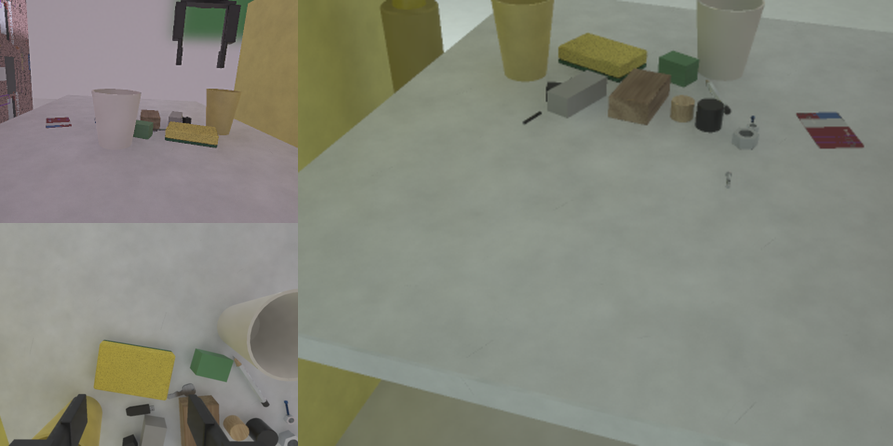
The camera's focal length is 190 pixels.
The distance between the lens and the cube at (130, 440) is 11.4 inches.
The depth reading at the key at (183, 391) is 11.6 inches.
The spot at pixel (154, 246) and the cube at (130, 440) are 11.4 inches apart.
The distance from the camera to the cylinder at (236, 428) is 11.3 inches.
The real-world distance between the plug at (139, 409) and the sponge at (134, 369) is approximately 2.9 inches.
